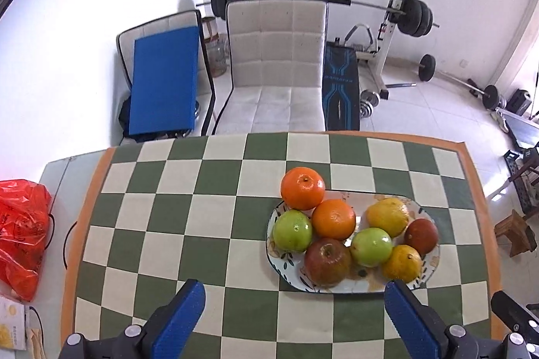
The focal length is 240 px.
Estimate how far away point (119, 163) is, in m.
0.409
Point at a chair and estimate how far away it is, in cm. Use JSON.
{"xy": [276, 66], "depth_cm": 85.8}
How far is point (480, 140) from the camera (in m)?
1.482
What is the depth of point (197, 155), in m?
0.416
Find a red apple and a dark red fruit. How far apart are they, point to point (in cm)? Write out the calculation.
Red apple: pixel (327, 261), depth ≈ 28.1 cm
Dark red fruit: pixel (421, 236), depth ≈ 30.5 cm
Difference across the image ≈ 14.3 cm
Depth difference = 30.5 − 28.1 = 2.4 cm
Distance = √(difference across the image² + depth difference²) = √(14.3² + 2.4²) = 14.5 cm
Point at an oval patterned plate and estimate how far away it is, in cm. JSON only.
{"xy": [431, 260], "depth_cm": 32.2}
